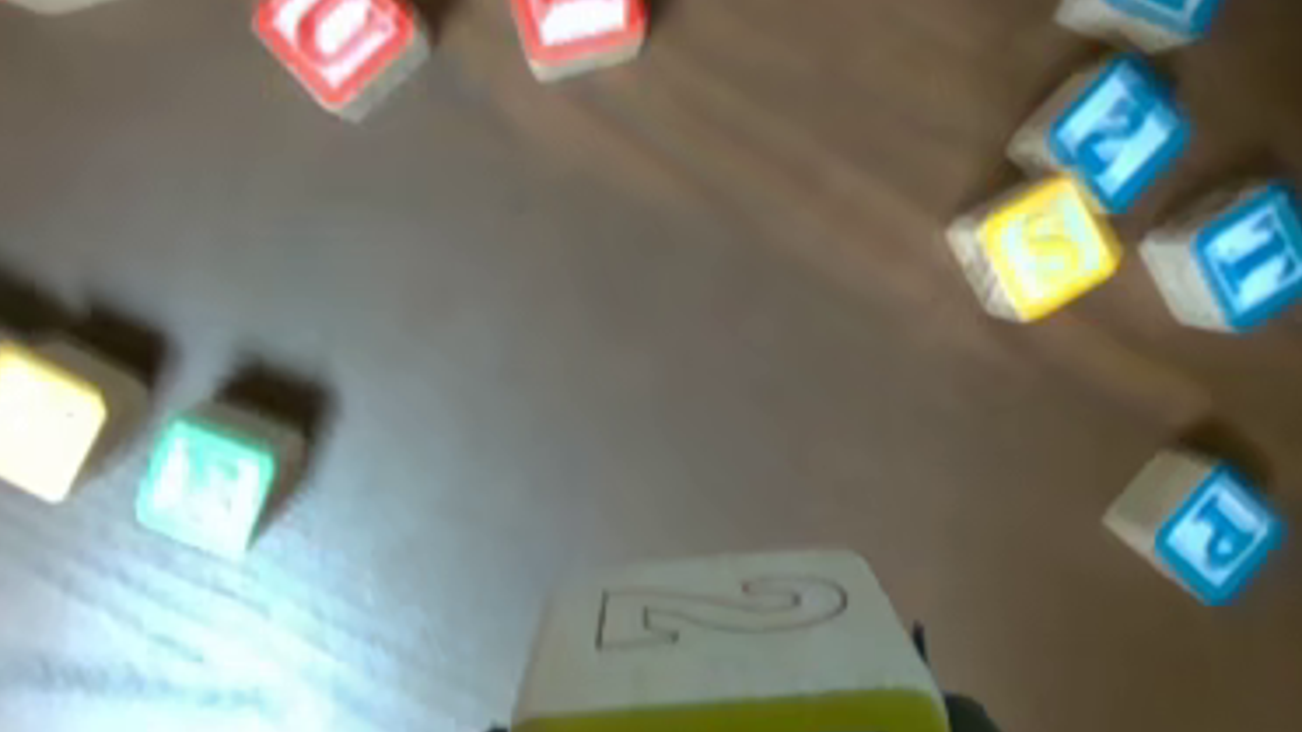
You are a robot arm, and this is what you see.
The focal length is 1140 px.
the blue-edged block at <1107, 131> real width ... 3.6 centimeters.
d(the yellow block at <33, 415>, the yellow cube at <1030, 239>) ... 26.4 centimeters.
